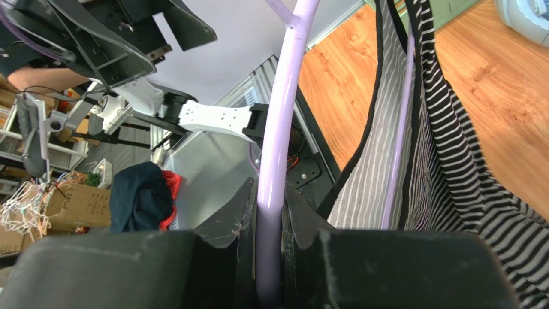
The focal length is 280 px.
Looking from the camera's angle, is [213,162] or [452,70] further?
[213,162]

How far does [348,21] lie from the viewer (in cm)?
67.1

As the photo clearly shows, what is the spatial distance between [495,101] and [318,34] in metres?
0.446

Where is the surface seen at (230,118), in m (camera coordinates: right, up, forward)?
(-0.083, 0.071, 0.560)

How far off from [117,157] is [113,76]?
3.258m

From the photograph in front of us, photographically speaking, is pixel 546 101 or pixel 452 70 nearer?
pixel 546 101

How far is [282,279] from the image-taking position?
0.099 metres

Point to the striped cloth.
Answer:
(444, 161)

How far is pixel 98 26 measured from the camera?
0.877 ft

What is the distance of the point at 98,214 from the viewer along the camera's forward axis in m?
2.683

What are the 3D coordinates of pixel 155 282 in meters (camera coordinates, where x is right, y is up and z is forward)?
(-0.013, -0.015, 0.031)

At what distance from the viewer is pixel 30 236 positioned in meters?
2.850

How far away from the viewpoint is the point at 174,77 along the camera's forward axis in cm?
76.1

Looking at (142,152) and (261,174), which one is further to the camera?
(142,152)

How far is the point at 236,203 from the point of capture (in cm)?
10.5

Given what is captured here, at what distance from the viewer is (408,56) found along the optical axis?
5.83 inches

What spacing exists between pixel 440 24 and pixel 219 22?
0.481m

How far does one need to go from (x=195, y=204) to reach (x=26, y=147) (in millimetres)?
398
